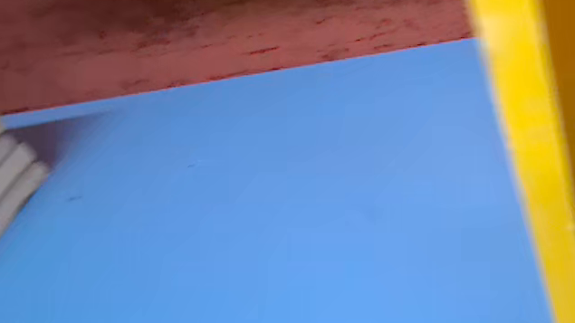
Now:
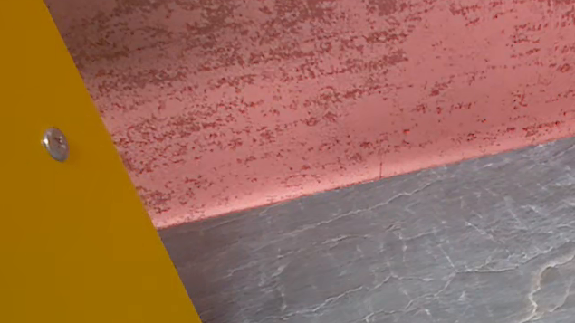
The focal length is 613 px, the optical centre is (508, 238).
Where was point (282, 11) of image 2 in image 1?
out of view
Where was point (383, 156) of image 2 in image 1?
out of view
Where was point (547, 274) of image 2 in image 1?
out of view
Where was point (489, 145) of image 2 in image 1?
out of view
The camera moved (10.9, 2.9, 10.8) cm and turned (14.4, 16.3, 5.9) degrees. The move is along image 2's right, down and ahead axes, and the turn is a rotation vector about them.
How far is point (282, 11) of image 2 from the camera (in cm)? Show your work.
Match in image 1: out of view, so can't triangulate
Depth ≈ 41.4 cm
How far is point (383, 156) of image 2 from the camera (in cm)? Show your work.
Match in image 1: out of view, so can't triangulate
Depth ≈ 48.7 cm
